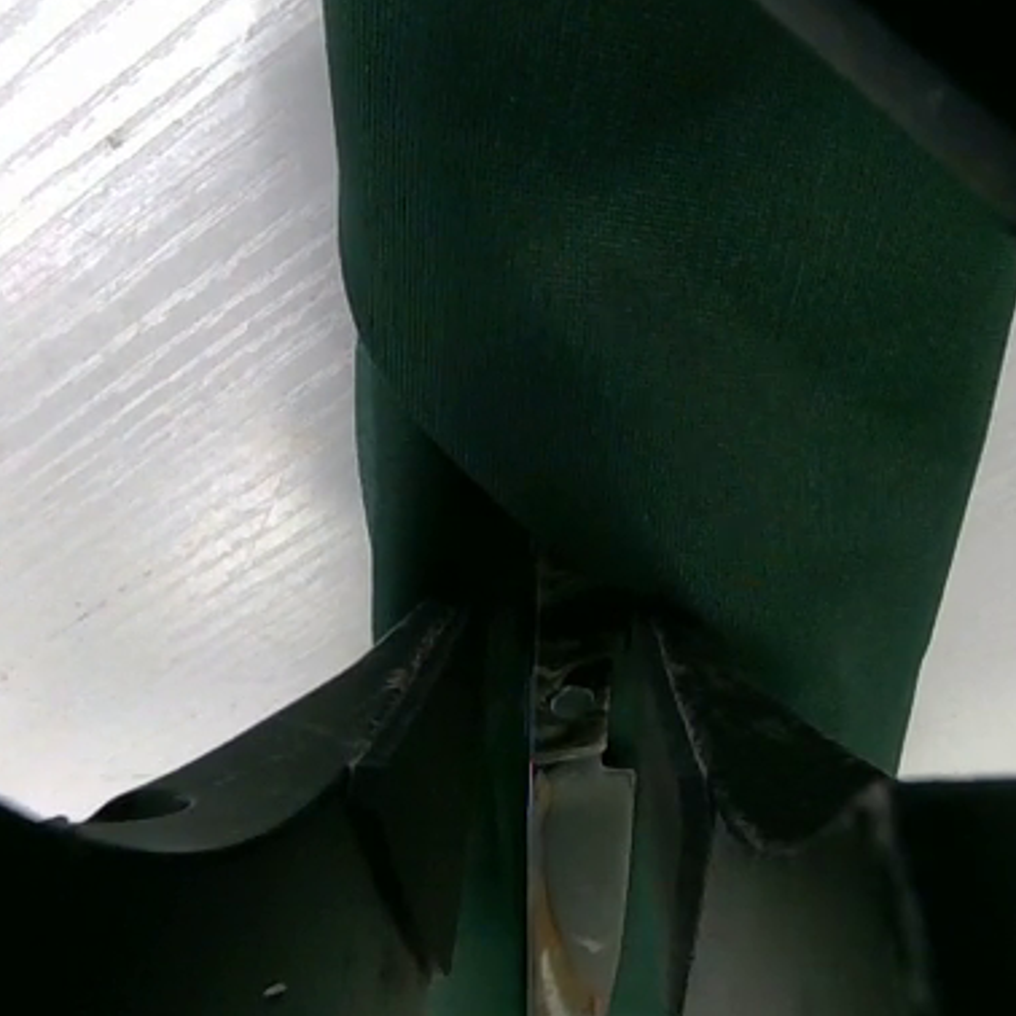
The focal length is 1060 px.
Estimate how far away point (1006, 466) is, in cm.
16.0
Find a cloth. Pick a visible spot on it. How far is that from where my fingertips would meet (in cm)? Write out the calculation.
Where the fingertips would meet: pixel (554, 602), depth ≈ 14.9 cm
Cloth: pixel (681, 313), depth ≈ 12.9 cm
Forward = object depth - fingertip depth = 12.9 - 14.9 = -2.0 cm
Right of the fingertips ≈ 1.6 cm
Down from the fingertips ≈ -3.8 cm
Total distance = √(forward² + right² + down²) = √((-2.0)² + 1.6² + (-3.8)²) = 4.6 cm
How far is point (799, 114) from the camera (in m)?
0.120
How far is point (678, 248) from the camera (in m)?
0.125
